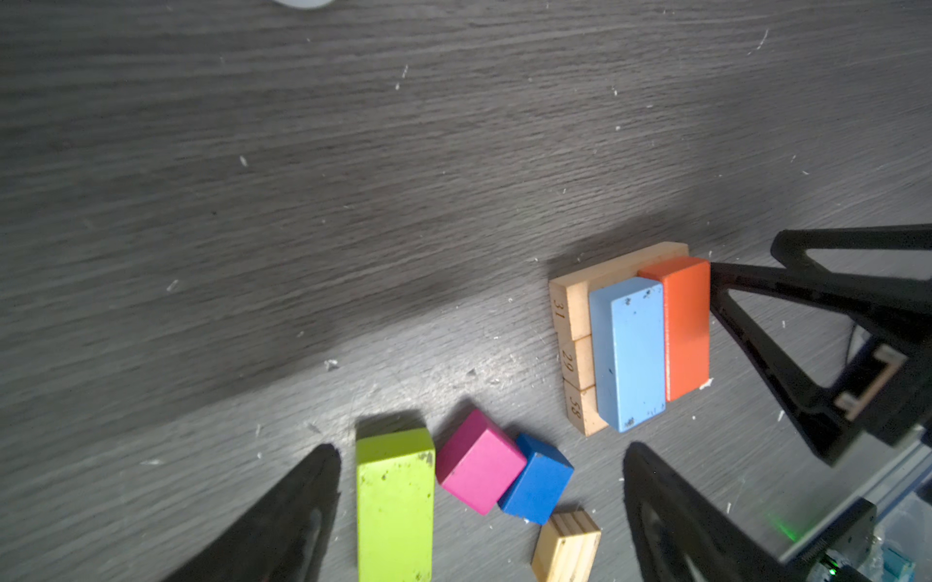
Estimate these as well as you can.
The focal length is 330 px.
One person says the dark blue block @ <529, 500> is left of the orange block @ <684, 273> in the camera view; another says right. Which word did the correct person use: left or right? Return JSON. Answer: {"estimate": "left"}
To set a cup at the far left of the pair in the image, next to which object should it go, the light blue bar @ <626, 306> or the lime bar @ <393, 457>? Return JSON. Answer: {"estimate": "the lime bar"}
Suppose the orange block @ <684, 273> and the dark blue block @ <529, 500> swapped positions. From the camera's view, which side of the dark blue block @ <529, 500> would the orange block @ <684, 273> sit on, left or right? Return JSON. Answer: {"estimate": "left"}
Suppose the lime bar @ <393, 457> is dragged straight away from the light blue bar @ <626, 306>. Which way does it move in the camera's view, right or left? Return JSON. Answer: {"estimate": "left"}
